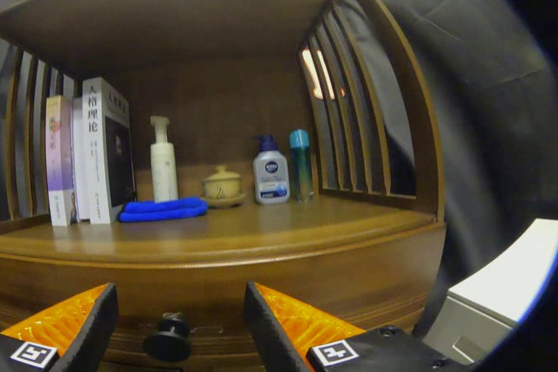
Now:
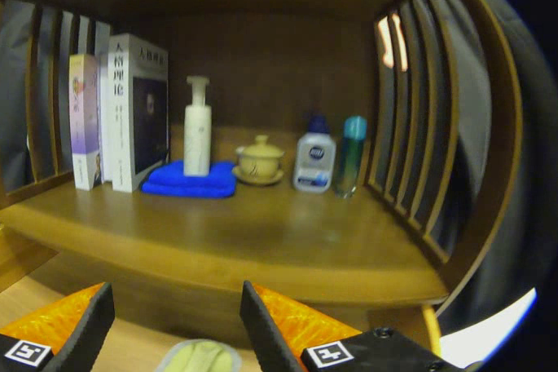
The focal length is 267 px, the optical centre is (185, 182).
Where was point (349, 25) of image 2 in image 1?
[278, 59]
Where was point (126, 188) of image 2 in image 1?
[104, 219]
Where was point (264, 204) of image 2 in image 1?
[235, 219]
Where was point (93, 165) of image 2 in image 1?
[69, 202]
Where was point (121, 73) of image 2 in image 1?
[95, 112]
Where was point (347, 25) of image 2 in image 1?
[277, 59]
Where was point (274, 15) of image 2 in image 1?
[214, 62]
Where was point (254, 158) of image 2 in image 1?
[218, 181]
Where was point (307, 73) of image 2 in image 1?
[249, 108]
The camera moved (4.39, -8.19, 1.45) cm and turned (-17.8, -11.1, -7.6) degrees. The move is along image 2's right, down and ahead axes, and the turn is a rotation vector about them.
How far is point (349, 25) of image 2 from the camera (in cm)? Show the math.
Same point in image 1: (278, 59)
Lens distortion: too large to triangulate
Depth by eye ≈ 34.6 cm
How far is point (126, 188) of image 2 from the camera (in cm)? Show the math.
Same point in image 1: (104, 219)
Lens distortion: too large to triangulate
Depth by eye ≈ 39.6 cm
